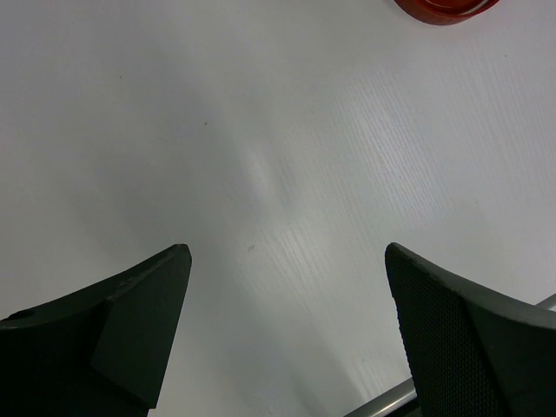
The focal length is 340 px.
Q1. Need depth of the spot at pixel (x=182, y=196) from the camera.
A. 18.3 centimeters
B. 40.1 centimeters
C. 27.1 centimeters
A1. C

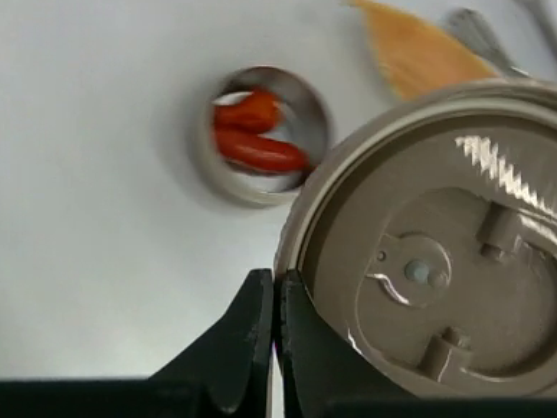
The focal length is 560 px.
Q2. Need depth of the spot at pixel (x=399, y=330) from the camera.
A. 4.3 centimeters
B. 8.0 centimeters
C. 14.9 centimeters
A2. C

